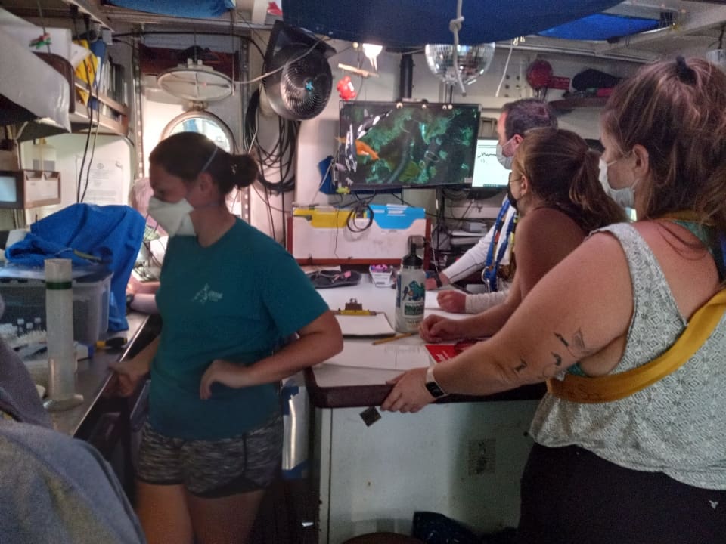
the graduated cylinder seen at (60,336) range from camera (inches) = 60.2
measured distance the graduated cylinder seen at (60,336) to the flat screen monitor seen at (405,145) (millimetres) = 2744
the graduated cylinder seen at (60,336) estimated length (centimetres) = 31.9
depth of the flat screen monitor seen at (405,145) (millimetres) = 3987
